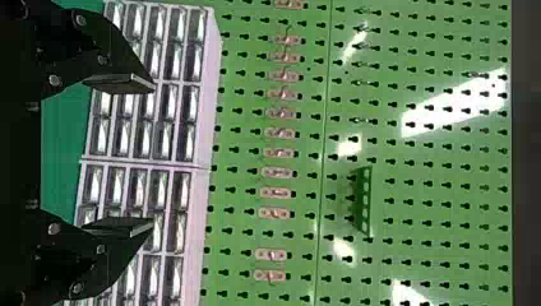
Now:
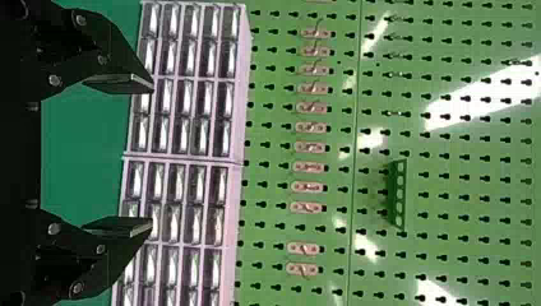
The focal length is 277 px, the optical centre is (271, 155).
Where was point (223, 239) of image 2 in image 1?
[186, 246]
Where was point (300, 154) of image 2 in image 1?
[269, 160]
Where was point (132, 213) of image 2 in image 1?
[88, 219]
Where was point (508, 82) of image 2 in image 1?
[468, 93]
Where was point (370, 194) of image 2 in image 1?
[338, 200]
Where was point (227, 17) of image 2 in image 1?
[194, 19]
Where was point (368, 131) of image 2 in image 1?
[336, 138]
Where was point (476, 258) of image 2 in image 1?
[438, 262]
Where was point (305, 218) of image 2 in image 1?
[273, 224]
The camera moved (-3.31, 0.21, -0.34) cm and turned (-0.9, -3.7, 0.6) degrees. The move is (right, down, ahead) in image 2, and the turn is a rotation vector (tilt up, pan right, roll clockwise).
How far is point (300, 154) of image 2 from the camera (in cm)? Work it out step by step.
Match in image 1: (269, 160)
Lens distortion: small
Corrected for the turn = (269, 160) rotated by (0.9, 3.7, -0.6) degrees = (287, 156)
Shift in x = 287 − 300 = -13 px
Pixels from centre = 287 − 271 = 16 px
Depth = (focal length × move right − pixels from centre × move ahead) / shift = (277 × (-3.31) − 16 × (-0.34)) / (-13) = (-916.87 − (-5.44)) / (-13) = -911.43 / (-13) = 70.1 cm
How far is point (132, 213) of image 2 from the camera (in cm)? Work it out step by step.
Match in image 1: (88, 219)
Lens distortion: small
Corrected for the turn = (88, 219) rotated by (0.9, 3.7, -0.6) degrees = (114, 214)
Shift in x = 114 − 132 = -18 px
Pixels from centre = 114 − 271 = -157 px
Depth = (focal length × move right − pixels from centre × move ahead) / shift = (277 × (-3.31) − (-157) × (-0.34)) / (-18) = (-916.87 − 53.38) / (-18) = -970.25 / (-18) = 53.9 cm
